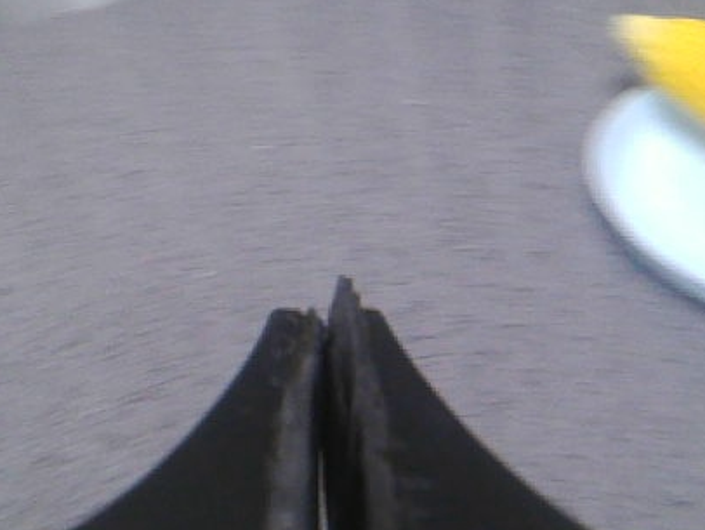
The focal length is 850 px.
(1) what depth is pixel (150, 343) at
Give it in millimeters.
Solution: 373 mm
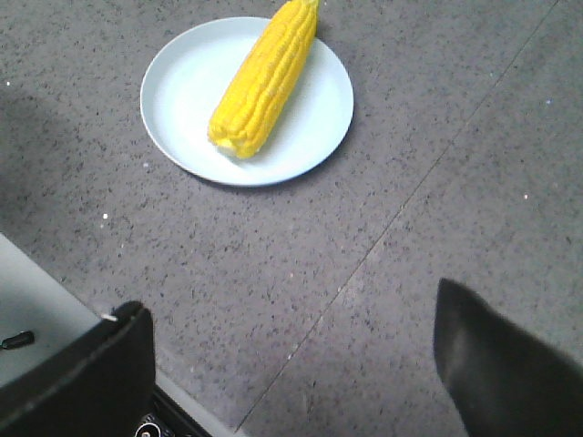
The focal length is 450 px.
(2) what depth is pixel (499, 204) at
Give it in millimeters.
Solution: 378 mm
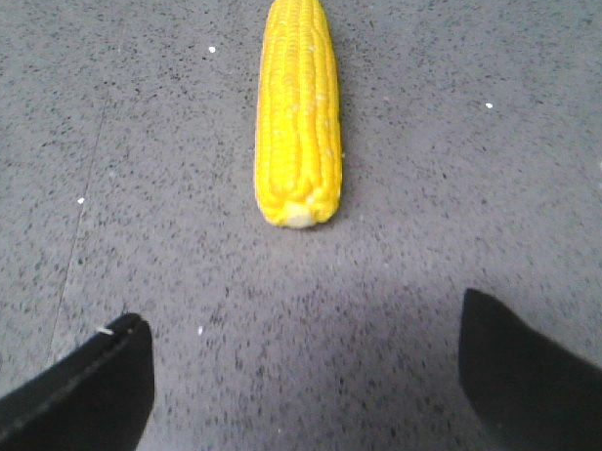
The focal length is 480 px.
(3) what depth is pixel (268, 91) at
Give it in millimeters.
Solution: 267 mm
